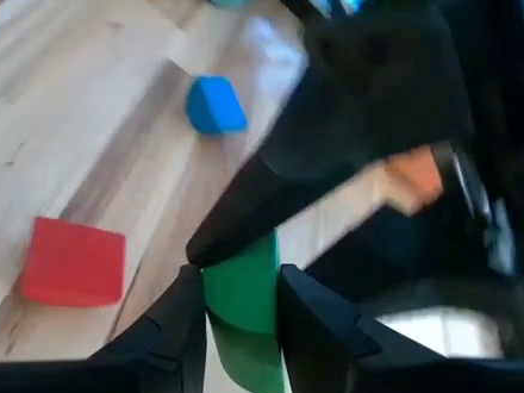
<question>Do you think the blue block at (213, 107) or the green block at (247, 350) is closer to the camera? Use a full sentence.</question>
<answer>In the comparison between the blue block at (213, 107) and the green block at (247, 350), the closer to the camera is the green block.</answer>
